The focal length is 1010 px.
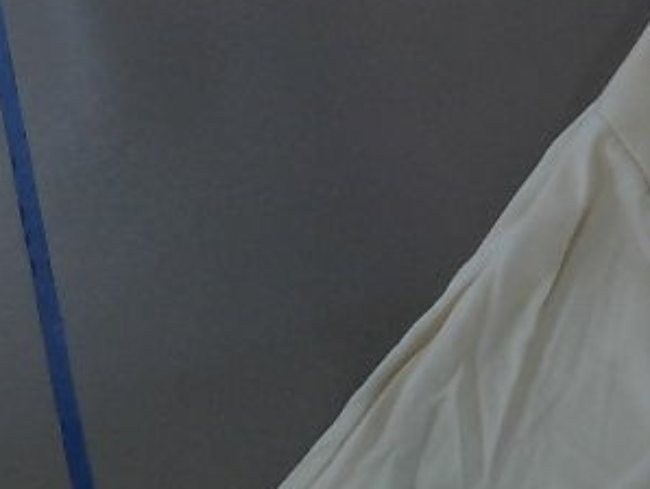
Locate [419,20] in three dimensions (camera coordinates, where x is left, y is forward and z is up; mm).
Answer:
(-32, 340, 77)

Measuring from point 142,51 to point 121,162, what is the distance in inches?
1.74

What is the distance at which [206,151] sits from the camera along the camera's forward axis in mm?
375

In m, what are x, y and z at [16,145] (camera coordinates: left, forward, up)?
(0.125, 0.419, 0.041)

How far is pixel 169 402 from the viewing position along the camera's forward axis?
371 mm

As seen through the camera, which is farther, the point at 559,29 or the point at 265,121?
the point at 265,121

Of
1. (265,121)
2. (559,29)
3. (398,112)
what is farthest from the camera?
(265,121)

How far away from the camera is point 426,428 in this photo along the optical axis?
32.1 centimetres

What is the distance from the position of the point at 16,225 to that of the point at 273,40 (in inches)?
5.20

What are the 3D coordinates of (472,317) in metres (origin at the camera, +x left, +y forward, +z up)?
(-0.046, 0.314, -0.023)

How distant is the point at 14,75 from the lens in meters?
0.42

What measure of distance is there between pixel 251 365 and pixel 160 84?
115 mm

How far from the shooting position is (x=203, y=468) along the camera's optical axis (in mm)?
361

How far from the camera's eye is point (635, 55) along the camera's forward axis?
0.950 ft

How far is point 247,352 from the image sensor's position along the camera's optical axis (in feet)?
1.17

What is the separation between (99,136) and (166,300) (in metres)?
0.07

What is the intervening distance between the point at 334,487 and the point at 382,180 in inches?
3.99

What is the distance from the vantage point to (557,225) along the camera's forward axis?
0.30 metres

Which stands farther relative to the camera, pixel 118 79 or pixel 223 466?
pixel 118 79

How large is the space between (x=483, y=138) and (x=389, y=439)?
0.10 m

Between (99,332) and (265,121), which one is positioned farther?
(99,332)

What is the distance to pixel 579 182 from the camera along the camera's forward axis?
29.7 centimetres

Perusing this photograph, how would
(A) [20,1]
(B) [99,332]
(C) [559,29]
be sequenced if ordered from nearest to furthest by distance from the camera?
(C) [559,29] < (B) [99,332] < (A) [20,1]
